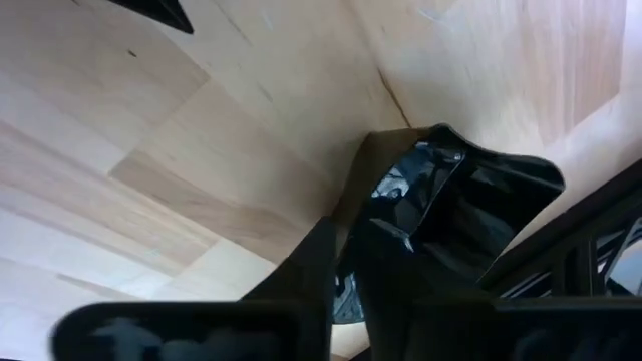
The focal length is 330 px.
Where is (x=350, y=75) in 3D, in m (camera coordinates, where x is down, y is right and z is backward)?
(-0.033, 0.010, -0.104)

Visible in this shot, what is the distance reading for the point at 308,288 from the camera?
6.1cm

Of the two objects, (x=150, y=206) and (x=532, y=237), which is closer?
(x=150, y=206)

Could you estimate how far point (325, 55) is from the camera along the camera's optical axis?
0.097 meters

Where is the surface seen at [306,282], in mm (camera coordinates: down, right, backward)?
(20, -2, -64)

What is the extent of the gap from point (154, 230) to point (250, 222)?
0.111 ft

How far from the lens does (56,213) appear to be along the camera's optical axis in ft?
0.323

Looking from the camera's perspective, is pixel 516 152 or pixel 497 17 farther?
pixel 516 152

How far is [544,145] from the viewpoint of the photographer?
16.3 centimetres

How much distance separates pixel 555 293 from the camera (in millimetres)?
203

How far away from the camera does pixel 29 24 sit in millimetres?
71

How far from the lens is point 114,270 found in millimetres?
120

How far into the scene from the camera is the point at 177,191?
108 millimetres

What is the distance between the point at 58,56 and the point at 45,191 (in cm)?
4.1

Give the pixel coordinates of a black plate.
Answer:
(471, 210)

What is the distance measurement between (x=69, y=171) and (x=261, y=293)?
7.3cm

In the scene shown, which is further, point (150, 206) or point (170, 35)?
point (150, 206)

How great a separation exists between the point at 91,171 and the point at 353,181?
8.4cm
